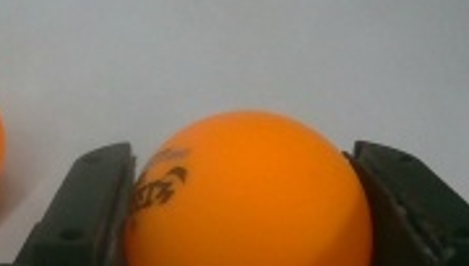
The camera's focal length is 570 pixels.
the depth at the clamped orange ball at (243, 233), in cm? Around 6.8 cm
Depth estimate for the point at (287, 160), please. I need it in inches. Around 2.9 in
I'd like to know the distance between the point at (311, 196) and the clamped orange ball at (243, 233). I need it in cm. Around 1.0 cm
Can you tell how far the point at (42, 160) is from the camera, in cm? Around 16.7 cm
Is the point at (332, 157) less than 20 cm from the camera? Yes
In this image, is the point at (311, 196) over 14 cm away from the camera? No
